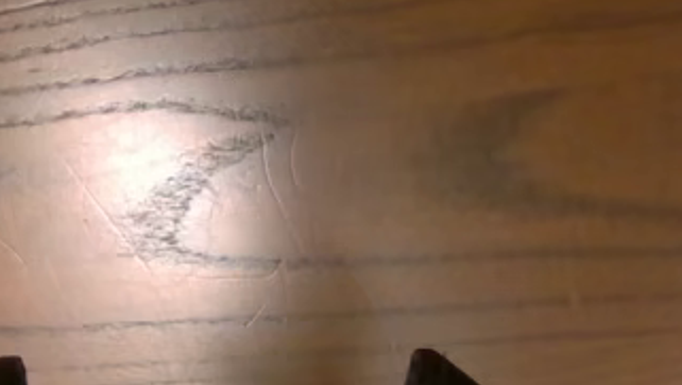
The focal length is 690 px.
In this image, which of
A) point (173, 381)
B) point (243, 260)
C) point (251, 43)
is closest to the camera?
point (251, 43)

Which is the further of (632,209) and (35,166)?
(632,209)

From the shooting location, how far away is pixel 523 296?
0.24 meters

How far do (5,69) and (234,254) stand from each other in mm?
88

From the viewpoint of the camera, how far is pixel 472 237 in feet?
0.73

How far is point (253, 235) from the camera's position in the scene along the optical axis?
8.38 inches

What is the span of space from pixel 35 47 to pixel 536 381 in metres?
0.20

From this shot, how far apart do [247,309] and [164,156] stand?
62mm

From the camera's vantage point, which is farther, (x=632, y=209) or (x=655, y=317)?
(x=655, y=317)

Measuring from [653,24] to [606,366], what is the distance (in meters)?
0.12

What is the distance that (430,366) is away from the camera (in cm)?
9.1

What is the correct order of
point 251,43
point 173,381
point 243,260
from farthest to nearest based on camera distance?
point 173,381 > point 243,260 > point 251,43

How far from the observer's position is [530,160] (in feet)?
0.69

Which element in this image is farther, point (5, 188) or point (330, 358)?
point (330, 358)

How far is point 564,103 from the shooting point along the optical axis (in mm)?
203

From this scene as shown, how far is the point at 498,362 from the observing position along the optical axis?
25.2 cm

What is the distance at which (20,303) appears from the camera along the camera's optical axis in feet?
0.71

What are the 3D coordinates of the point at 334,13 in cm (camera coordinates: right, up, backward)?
(-0.2, 4.7, -18.0)

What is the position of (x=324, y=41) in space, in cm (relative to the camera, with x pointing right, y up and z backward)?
(-0.5, 4.0, -18.4)

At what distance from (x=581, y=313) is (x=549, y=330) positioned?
0.01m

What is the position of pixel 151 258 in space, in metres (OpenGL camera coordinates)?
(-0.060, -0.021, -0.213)

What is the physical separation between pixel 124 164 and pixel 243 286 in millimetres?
57

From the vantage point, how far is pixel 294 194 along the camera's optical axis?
0.680 ft
